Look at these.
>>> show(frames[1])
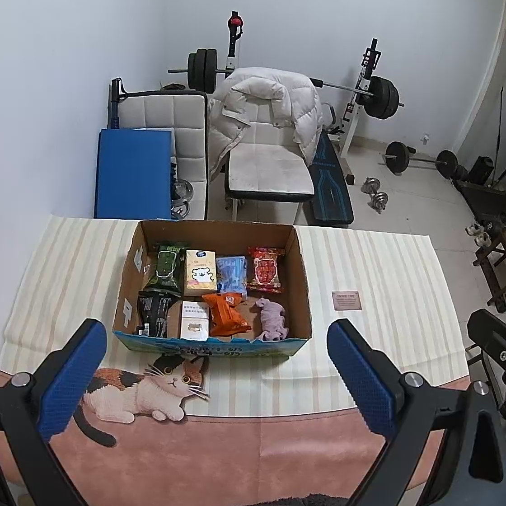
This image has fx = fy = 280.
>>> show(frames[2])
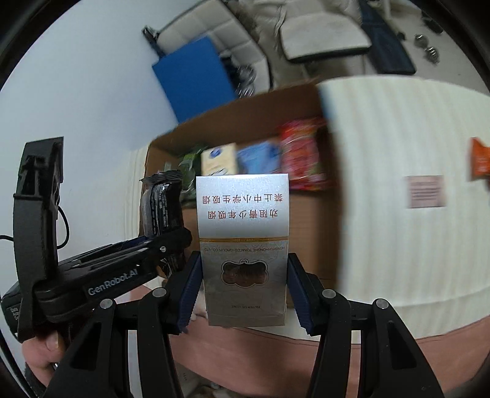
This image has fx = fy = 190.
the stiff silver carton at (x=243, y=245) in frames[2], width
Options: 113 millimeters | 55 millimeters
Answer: 55 millimeters
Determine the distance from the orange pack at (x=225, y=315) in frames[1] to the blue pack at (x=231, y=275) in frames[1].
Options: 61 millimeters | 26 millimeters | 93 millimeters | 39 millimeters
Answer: 93 millimeters
